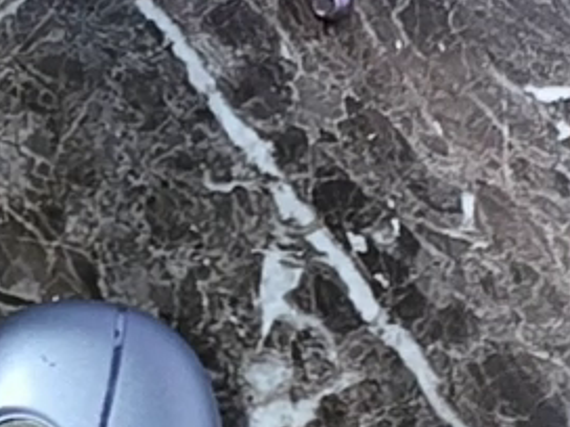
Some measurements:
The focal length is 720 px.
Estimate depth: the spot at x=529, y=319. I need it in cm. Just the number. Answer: 16.4
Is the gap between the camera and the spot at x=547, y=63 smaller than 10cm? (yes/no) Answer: No
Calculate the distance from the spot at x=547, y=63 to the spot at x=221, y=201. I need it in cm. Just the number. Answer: 12.1
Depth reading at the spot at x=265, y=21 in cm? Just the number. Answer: 19.4
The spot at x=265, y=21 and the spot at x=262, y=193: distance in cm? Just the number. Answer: 5.6
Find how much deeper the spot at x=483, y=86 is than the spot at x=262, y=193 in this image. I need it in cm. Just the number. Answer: 3.7
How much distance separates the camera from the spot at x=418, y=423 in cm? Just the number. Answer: 14.4
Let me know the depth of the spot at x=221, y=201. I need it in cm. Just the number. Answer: 16.0
